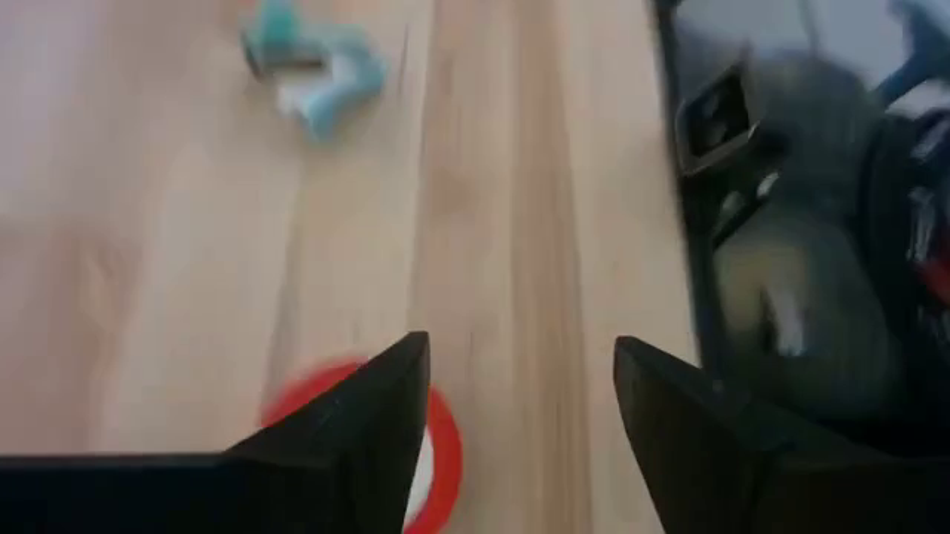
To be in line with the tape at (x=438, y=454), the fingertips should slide 0.9 inches left.
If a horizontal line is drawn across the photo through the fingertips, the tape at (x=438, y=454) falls below it.
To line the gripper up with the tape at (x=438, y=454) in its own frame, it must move 1.9 inches down.
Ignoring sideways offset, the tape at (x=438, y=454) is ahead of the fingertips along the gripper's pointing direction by 1.0 inches.
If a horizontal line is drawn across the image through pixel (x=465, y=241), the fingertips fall below it.
